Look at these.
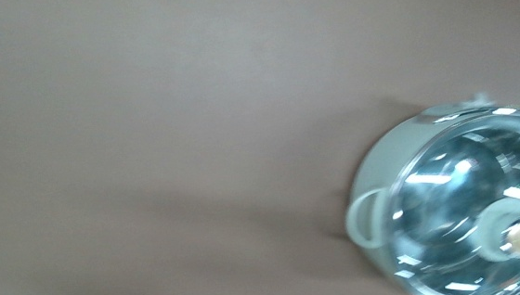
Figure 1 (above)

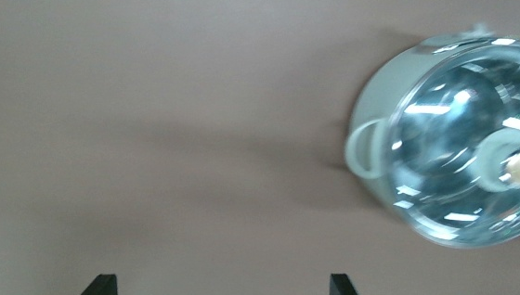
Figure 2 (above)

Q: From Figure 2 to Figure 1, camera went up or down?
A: Up.
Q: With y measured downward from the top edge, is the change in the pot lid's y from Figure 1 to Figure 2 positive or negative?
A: Negative.
